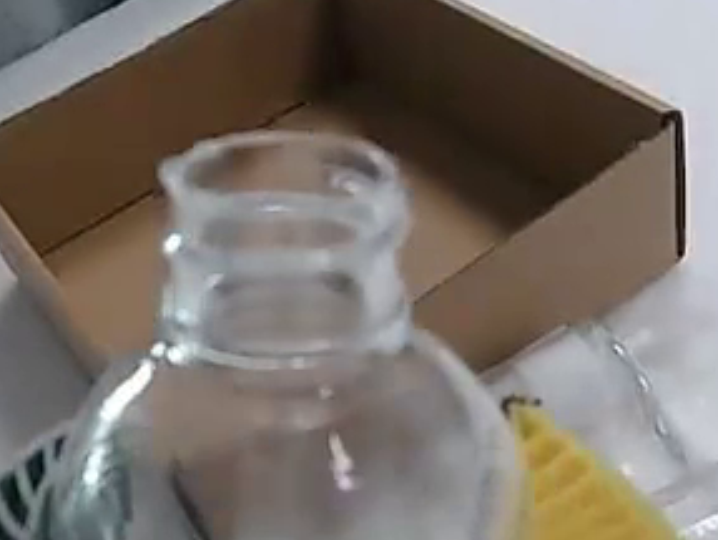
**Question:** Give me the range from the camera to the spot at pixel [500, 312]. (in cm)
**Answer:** 32.0 cm

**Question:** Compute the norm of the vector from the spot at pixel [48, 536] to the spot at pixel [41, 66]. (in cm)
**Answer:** 46.4 cm

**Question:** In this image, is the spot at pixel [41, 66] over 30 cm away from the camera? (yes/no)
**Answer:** yes

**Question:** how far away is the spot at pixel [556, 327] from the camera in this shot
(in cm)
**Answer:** 33.7 cm

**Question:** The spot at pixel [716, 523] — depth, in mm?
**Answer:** 293 mm

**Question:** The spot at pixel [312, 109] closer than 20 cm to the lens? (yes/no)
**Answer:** no

